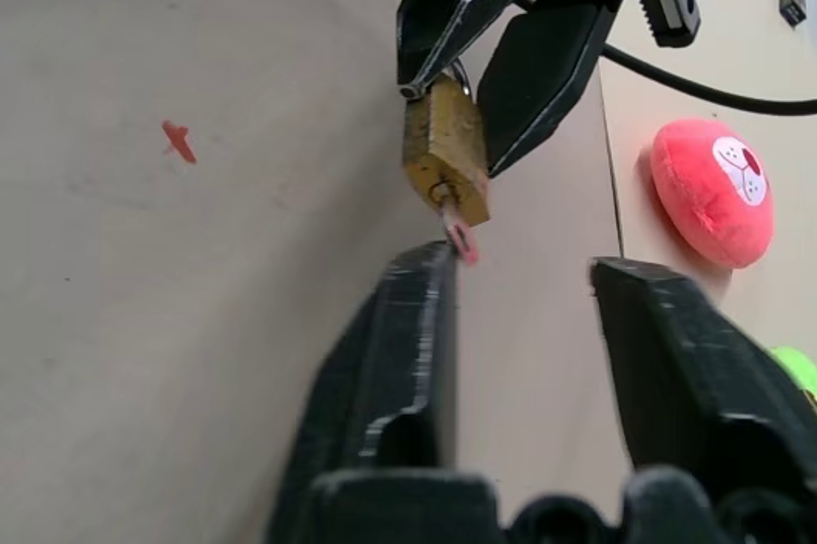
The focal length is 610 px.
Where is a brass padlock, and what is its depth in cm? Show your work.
Pixel: (444, 156)
Edge pixels: (442, 74), (446, 207)
Span in the image = √((446 − 442)² + (207 − 74)²) = 133 px
Actual span ≈ 2.6 cm
Depth = focal length × actual span / span in the image = 610 × 2.6 / 133 = 11.9 cm
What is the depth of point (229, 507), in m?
0.160
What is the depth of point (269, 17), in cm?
23.2
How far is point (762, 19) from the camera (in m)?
0.609
